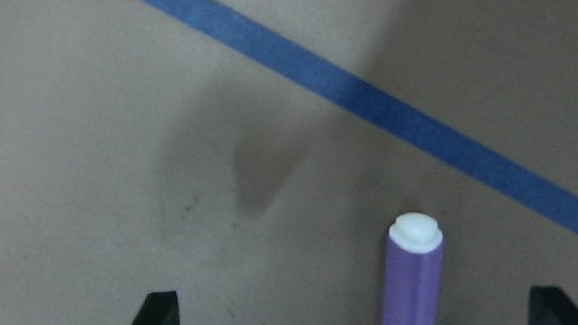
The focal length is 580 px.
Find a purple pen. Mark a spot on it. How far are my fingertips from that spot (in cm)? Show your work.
Where the fingertips would meet: pixel (350, 302), depth ≈ 16.0 cm
Purple pen: pixel (415, 251), depth ≈ 16.3 cm
Forward = object depth − fingertip depth = 16.3 − 16.0 = 0.3 cm
Right of the fingertips ≈ 1.8 cm
Down from the fingertips ≈ -1.3 cm
Total distance = √(forward² + right² + down²) = √(0.3² + 1.8² + (-1.3)²) = 2.2 cm
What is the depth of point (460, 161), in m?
0.168
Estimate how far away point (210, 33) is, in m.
0.162
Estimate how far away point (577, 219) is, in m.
0.171
